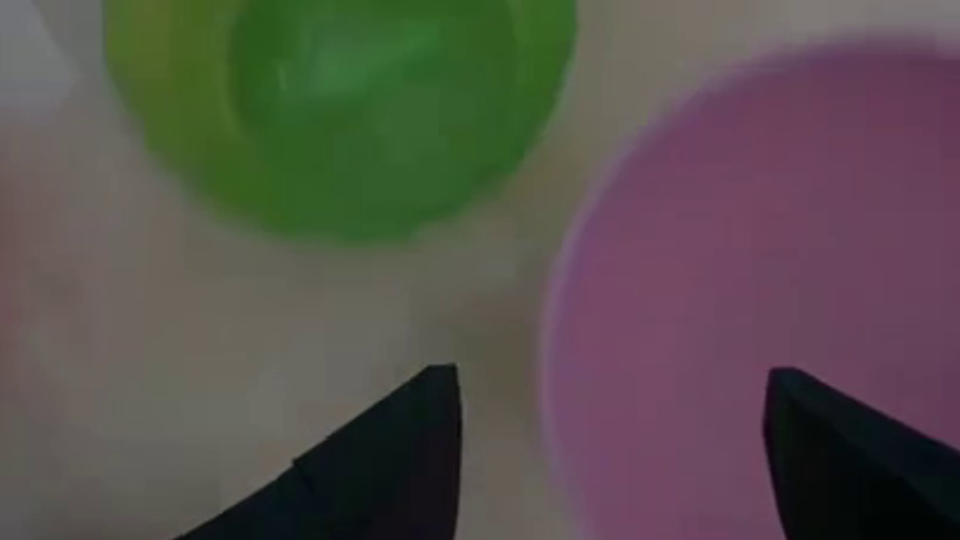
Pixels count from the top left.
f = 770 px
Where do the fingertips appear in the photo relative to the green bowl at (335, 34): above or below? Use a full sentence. In the photo, the fingertips are below the green bowl at (335, 34).
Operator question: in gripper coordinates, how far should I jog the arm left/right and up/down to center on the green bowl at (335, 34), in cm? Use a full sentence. To center the green bowl at (335, 34) on the tool axis, the gripper moves 7.1 cm to the left and 3.8 cm up.
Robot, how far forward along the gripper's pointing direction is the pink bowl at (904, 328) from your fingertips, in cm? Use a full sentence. The pink bowl at (904, 328) lies ahead of the gripper tips, along the gripper axis, by 9.8 cm.
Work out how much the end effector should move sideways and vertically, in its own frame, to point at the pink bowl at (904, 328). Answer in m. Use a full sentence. In the gripper's frame, pointing the fingers straight at the pink bowl at (904, 328) calls for a shift of 0.093 m to the right and 0.036 m down.
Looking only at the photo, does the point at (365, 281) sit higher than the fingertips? Yes.
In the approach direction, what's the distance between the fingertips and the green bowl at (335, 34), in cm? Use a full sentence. Ignoring sideways offset, the green bowl at (335, 34) is ahead of the fingertips along the gripper's pointing direction by 15.1 cm.
